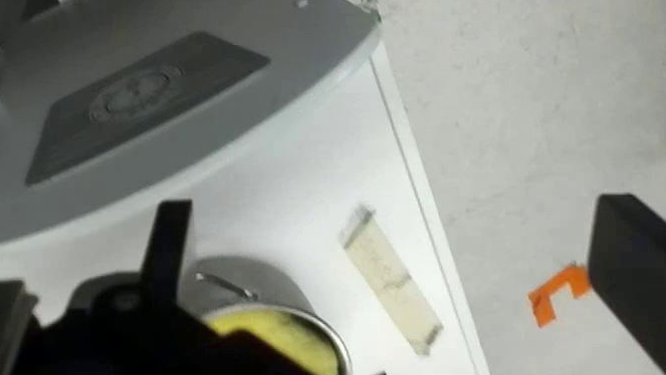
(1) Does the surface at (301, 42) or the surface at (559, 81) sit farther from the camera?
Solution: The surface at (559, 81) is deeper.
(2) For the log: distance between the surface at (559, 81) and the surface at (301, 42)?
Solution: Somewhere around 1.220 m.
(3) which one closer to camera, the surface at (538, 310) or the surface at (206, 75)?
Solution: The surface at (206, 75).
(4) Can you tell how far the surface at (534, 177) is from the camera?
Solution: The surface at (534, 177) sits about 1.588 m away.
